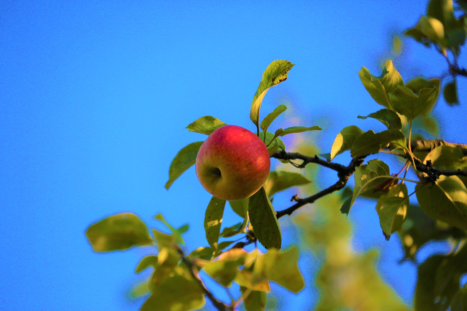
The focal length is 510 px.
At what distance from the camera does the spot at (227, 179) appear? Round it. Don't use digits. Forty-nine centimetres
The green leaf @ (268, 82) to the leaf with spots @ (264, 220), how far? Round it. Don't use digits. Fourteen centimetres
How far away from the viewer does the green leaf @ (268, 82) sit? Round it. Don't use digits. Fifty centimetres
